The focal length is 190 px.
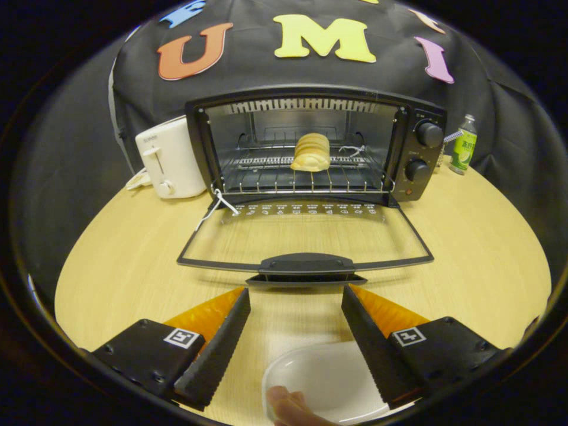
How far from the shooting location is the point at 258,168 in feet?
1.006

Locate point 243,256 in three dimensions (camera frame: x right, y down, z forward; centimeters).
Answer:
(-4.8, 5.8, 21.8)

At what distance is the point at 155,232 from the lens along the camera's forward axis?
0.839ft

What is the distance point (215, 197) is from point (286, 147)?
0.188 meters

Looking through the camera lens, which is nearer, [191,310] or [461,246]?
[191,310]

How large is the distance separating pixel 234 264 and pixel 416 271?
0.630 ft

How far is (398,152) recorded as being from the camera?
0.202 metres

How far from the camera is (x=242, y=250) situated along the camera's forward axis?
0.226 metres

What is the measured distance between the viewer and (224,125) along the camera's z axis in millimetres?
238

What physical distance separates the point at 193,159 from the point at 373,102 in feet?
0.850

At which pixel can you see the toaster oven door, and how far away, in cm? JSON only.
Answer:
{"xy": [305, 234], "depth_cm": 23.9}

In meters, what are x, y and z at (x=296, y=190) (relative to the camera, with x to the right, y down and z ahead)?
(0.016, -0.036, 0.263)

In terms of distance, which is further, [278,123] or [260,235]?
[278,123]

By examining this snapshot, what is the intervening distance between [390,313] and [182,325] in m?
0.121

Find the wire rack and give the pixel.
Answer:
(303, 177)

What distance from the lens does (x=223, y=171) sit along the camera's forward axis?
26.1cm

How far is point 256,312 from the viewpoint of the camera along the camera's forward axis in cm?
15.9

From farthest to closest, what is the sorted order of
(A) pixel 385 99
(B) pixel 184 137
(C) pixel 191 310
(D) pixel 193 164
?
(D) pixel 193 164 > (B) pixel 184 137 > (A) pixel 385 99 > (C) pixel 191 310

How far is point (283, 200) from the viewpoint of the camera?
11.86 inches
